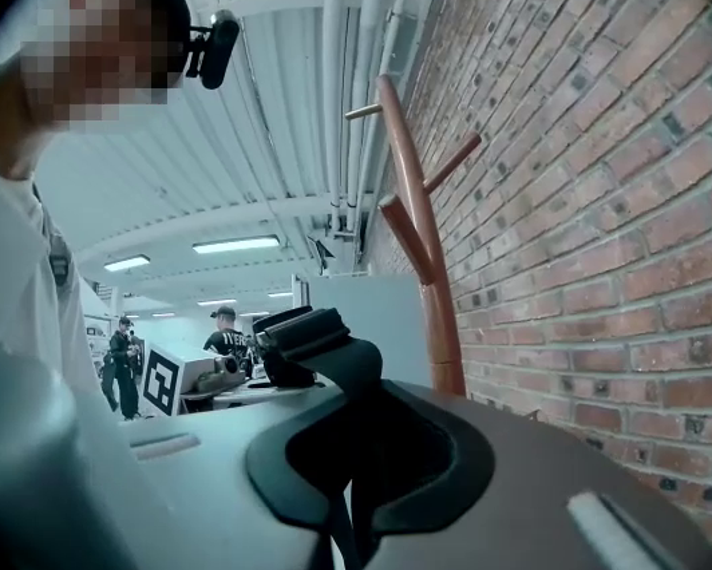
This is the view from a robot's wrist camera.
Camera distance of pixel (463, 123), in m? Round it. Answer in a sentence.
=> Pixel (463, 123) appears at a camera distance of 0.5 meters.
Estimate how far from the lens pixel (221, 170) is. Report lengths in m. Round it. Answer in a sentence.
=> The camera sees pixel (221, 170) at a depth of 1.7 meters.
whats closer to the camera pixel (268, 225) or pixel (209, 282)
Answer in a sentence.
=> Between pixel (268, 225) and pixel (209, 282), the one more in the foreground is pixel (268, 225).
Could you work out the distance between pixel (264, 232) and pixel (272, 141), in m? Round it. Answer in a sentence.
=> The actual distance between pixel (264, 232) and pixel (272, 141) is close to 1.6 meters.
